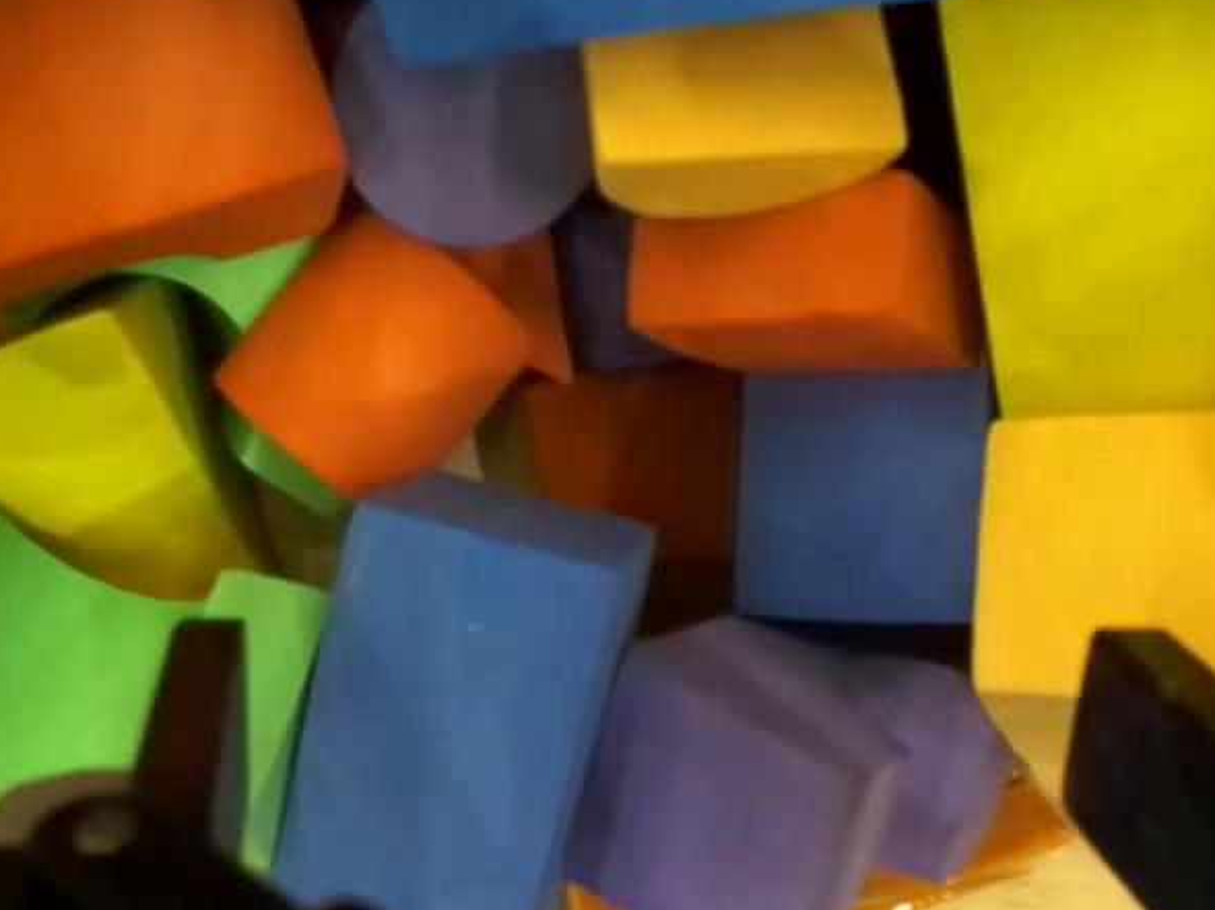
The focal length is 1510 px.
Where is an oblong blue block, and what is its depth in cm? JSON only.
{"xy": [469, 681], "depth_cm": 20.3}
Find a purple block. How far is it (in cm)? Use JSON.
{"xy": [725, 797], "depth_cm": 20.7}
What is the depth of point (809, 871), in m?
0.201
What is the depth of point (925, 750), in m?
0.242
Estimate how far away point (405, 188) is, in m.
0.202
